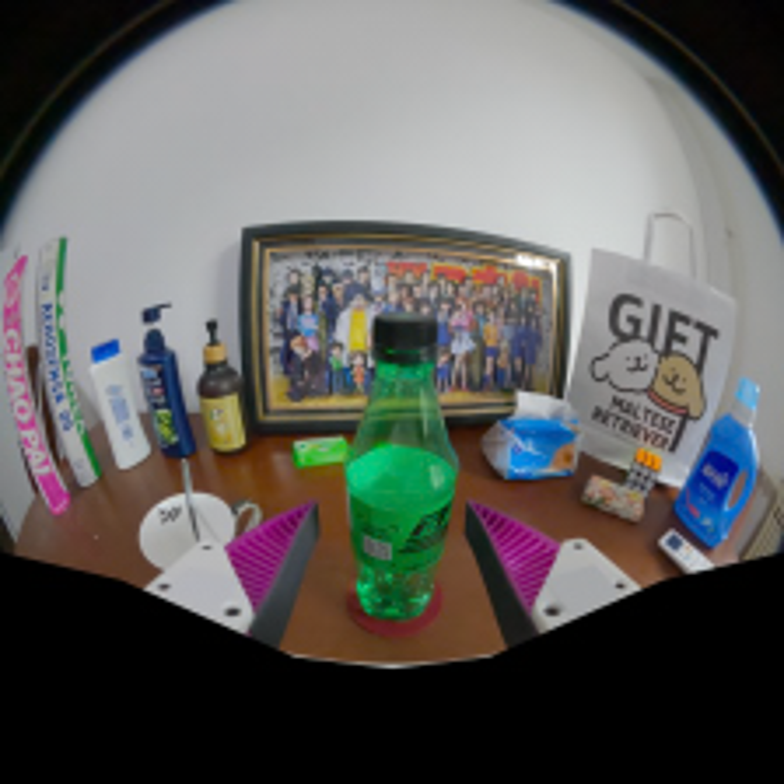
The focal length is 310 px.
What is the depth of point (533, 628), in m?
0.056
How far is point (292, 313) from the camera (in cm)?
47.2
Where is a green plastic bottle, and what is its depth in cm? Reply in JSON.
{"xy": [400, 470], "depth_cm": 14.4}
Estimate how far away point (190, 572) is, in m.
0.071
